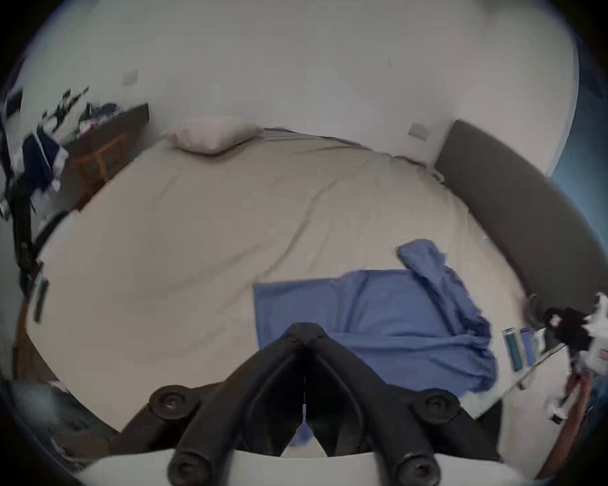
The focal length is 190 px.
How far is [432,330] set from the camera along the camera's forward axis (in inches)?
14.04

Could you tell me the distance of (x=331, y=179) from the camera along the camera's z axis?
2.471 ft

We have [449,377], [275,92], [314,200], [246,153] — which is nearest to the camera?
[449,377]

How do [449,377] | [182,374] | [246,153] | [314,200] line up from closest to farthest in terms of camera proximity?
[182,374] → [449,377] → [314,200] → [246,153]

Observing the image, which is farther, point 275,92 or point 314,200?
point 275,92

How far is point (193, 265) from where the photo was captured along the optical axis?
39.0cm

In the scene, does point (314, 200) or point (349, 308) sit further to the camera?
point (314, 200)

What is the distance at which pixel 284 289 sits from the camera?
1.285 feet

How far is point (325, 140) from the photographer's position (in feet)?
3.73

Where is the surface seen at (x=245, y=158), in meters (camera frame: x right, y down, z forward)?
(-0.262, -0.381, 0.782)

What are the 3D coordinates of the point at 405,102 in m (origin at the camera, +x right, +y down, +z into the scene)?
(0.680, -0.948, 0.941)

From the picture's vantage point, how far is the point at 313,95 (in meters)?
0.97

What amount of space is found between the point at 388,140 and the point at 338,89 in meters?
0.51

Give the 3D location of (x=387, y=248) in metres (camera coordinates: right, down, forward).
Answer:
(0.242, 0.017, 0.525)

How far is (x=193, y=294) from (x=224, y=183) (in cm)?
42.5

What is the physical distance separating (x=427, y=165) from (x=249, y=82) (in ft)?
4.71

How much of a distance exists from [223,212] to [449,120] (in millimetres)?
1629

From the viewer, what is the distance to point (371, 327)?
0.35 metres

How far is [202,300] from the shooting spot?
1.119ft

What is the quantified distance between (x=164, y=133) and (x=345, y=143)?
3.630ft

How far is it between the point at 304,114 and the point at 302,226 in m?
0.95

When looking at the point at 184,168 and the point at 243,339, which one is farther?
the point at 184,168

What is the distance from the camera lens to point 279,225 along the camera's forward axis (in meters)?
0.52
